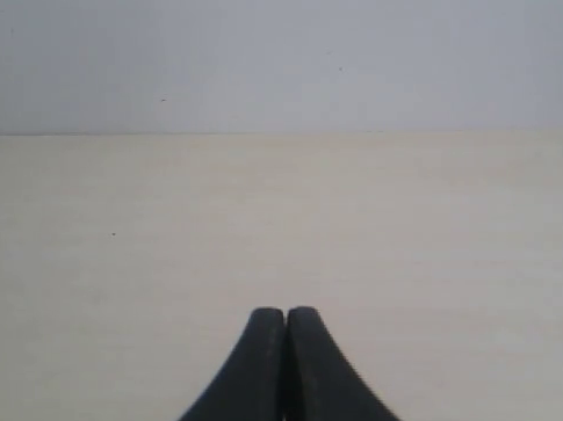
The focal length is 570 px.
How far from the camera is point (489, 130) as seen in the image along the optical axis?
70.5cm

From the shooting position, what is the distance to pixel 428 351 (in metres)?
0.39

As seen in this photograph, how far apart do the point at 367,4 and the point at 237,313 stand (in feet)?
1.24

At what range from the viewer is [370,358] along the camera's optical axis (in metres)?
0.38

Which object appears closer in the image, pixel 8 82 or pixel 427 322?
pixel 427 322

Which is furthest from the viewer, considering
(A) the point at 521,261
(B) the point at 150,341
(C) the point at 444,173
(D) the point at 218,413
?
(C) the point at 444,173

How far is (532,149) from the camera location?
66.7 centimetres

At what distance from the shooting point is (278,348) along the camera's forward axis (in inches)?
3.82

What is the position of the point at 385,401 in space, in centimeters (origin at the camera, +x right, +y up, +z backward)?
(6.3, -11.6, -35.4)

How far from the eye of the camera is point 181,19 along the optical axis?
620mm

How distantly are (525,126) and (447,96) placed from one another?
0.361ft

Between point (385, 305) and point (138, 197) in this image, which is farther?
point (138, 197)

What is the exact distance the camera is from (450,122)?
69.7 centimetres

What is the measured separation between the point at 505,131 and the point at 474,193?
179 millimetres

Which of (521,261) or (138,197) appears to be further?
(138,197)

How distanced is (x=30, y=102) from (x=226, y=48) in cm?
24.1

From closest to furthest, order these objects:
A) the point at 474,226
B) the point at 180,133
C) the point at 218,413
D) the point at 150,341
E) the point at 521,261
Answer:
the point at 218,413, the point at 150,341, the point at 521,261, the point at 474,226, the point at 180,133

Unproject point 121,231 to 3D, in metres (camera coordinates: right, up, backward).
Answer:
(-0.142, -0.018, -0.508)

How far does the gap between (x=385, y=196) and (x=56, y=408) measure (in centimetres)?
34.9

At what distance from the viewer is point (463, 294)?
44.0 cm

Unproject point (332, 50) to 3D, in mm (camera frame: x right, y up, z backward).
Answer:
(58, 181, -642)

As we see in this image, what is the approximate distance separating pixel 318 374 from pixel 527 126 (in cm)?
69.4

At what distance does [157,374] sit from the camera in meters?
0.37
